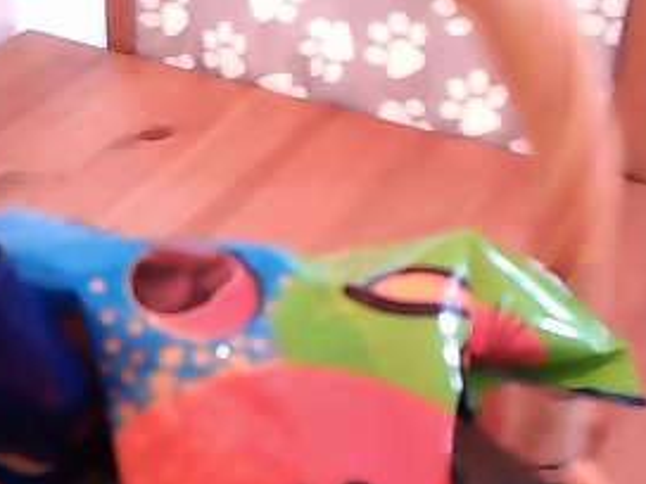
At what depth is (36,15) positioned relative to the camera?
2.179ft

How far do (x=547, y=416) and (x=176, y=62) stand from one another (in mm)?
456

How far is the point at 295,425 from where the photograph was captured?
0.09 metres

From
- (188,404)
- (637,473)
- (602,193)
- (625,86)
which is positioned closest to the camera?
(188,404)

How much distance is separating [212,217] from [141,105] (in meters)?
0.12

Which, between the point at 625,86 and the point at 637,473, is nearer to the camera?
the point at 637,473

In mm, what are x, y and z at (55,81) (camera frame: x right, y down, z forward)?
(-153, -92, 604)

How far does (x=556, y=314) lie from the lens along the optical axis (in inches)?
4.69

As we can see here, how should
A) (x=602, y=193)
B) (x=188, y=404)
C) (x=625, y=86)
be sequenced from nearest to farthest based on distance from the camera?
1. (x=188, y=404)
2. (x=602, y=193)
3. (x=625, y=86)

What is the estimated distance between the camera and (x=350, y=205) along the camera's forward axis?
49.0 centimetres

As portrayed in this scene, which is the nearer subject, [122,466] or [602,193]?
[122,466]

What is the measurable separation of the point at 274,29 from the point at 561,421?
0.40 m

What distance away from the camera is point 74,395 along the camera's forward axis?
9.8cm

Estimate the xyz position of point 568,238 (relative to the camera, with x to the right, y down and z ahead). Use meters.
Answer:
(0.038, -0.001, 0.171)

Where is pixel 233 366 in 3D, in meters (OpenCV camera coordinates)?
(-0.008, 0.011, 0.095)

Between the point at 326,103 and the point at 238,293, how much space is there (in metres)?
0.47

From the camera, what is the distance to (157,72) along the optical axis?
23.82 inches

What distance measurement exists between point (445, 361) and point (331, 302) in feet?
0.04

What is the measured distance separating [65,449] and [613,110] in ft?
1.38

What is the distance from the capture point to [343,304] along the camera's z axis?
10.1 cm

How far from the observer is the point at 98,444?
0.346 feet

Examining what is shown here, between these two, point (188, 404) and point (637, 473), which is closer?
point (188, 404)

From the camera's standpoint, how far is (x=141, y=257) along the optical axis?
103mm
